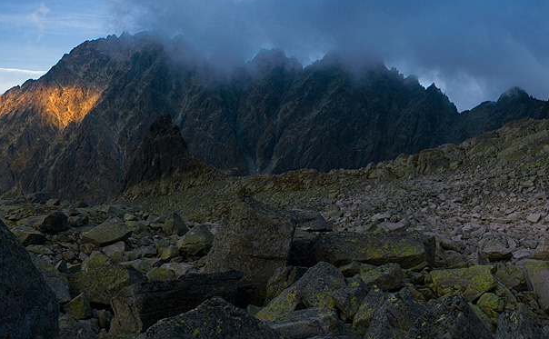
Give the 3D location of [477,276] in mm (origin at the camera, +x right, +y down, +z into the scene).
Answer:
(3380, 1791, 7106)

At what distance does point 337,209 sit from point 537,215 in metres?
10.4

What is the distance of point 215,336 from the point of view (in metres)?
4.37

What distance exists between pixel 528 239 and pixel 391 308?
9.15m

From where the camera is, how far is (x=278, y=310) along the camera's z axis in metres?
6.43

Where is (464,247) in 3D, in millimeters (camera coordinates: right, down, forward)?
(4860, 2011, 10912)

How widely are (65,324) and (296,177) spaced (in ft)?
112

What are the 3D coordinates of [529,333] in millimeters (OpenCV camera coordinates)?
(2158, 1389, 3651)

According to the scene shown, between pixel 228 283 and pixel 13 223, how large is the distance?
32.1 feet

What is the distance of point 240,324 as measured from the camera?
15.0 feet

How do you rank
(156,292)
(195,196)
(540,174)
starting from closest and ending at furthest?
(156,292) → (540,174) → (195,196)

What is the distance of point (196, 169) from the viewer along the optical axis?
5417 centimetres

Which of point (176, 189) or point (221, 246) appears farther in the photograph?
point (176, 189)

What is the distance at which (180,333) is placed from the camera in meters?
4.24

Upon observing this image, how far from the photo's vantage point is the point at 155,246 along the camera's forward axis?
40.6 feet

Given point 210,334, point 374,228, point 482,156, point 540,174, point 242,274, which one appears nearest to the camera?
point 210,334

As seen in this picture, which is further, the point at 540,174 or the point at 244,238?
the point at 540,174

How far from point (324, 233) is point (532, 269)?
13.8 ft

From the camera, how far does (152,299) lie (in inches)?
251

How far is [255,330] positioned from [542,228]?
12.9 m

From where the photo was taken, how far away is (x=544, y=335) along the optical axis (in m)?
3.73

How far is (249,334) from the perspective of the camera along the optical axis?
14.8 ft

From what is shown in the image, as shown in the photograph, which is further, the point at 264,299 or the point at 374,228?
the point at 374,228
